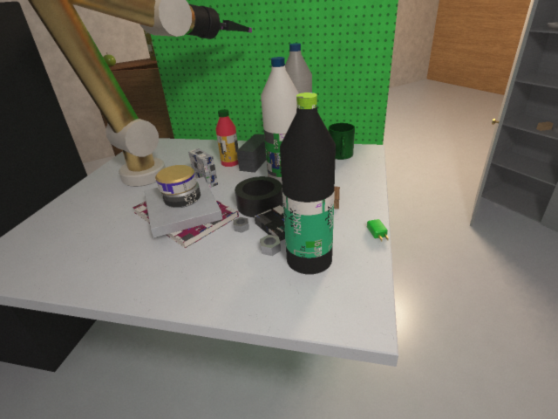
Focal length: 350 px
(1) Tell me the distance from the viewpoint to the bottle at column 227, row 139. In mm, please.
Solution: 1002
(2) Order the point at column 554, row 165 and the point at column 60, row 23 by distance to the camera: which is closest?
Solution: point at column 60, row 23
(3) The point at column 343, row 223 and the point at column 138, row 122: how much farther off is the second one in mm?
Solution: 131
